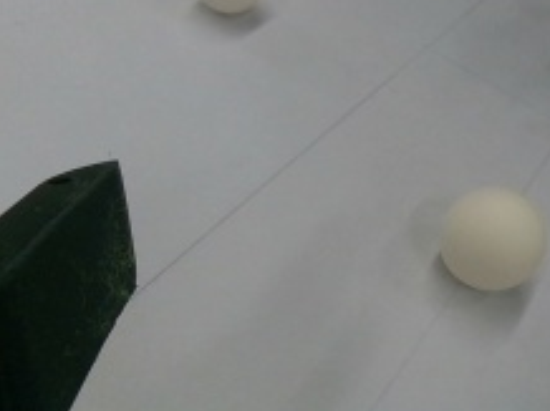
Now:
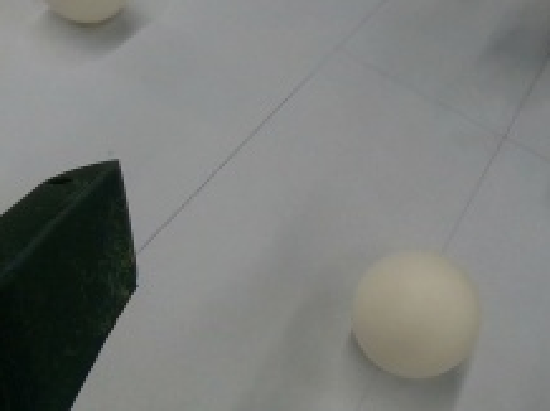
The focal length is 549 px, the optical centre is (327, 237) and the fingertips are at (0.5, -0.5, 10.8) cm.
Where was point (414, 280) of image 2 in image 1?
[494, 212]
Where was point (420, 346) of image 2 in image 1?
[495, 265]
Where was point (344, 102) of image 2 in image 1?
[431, 89]
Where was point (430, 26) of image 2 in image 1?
[507, 35]
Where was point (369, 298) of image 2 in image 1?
[456, 224]
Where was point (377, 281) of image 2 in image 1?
[463, 210]
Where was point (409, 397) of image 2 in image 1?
[483, 309]
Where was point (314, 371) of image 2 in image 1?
[401, 287]
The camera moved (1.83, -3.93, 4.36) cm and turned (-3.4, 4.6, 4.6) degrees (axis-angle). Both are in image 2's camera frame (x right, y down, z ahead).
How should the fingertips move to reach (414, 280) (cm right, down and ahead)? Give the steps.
In image 1: (494, 212)
Lens distortion: small
Corrected for the turn = (494, 212) rotated by (3.4, -4.6, -4.6) degrees = (444, 169)
Parallax in y = 169 - 280 = -111 px
Pixels from centre = 169 - 237 = -68 px
Depth = (focal length * move down - pixels from centre * move ahead) / parallax = (549 * (-3.93) - (-68) * 4.36) / (-111) = (-2157.57 - (-296.48)) / (-111) = -1861.09 / (-111) = 16.8 cm
Right of the camera = (x - centre x) * depth / focal length = (414 - 327) * 16.8 / 549 = 2.7 cm
Down from the camera = (y - centre y) * depth / focal length = (280 - 237) * 16.8 / 549 = 1.3 cm
Offset = (right, down, depth) - fingertips = (2.7, 1.3, 16.8) - (0.5, -0.5, 10.8) = (2.2, 1.8, 6.0) cm
If I closed now, would that point be between the fingertips? no
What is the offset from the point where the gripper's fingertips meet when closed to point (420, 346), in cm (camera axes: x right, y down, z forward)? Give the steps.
In image 1: (495, 265)
Lens distortion: small
Corrected for the turn = (495, 265) rotated by (3.4, -4.6, -4.6) degrees = (448, 221)
Parallax in y = 221 - 346 = -125 px
Pixels from centre = 221 - 237 = -16 px
Depth = (focal length * move down - pixels from centre * move ahead) / parallax = (549 * (-3.93) - (-16) * 4.36) / (-125) = (-2157.57 - (-69.76)) / (-125) = -2087.81 / (-125) = 16.7 cm
Right of the camera = (x - centre x) * depth / focal length = (420 - 327) * 16.7 / 549 = 2.8 cm
Down from the camera = (y - centre y) * depth / focal length = (346 - 237) * 16.7 / 549 = 3.3 cm
Offset = (right, down, depth) - fingertips = (2.8, 3.3, 16.7) - (0.5, -0.5, 10.8) = (2.3, 3.8, 5.9) cm
If I closed now, would that point be between the fingertips? no
